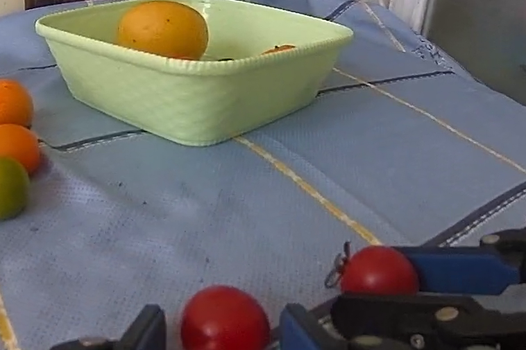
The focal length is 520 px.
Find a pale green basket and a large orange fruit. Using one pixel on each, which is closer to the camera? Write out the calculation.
Pale green basket: pixel (197, 87), depth ≈ 25.6 cm
Large orange fruit: pixel (162, 28), depth ≈ 32.9 cm
Depths: 25.6 < 32.9
Answer: pale green basket
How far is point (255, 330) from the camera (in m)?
0.148
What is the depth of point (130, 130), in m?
0.305
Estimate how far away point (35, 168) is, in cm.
24.4
